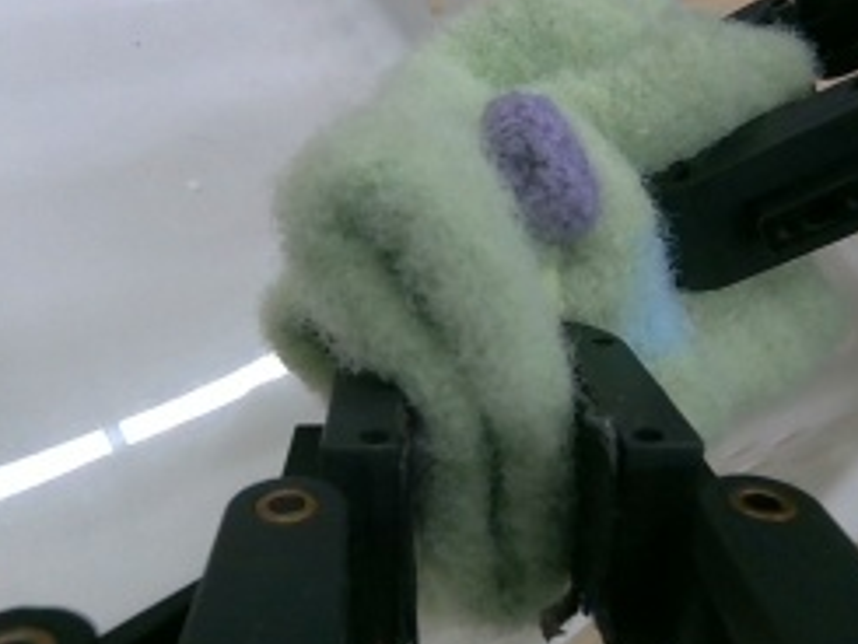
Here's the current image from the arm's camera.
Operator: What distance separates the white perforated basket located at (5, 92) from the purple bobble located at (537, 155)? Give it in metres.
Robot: Roughly 0.176 metres.
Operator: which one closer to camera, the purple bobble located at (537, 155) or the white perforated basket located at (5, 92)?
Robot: I'd say the purple bobble.
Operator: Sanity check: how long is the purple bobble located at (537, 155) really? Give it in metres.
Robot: It measures roughly 0.018 metres.
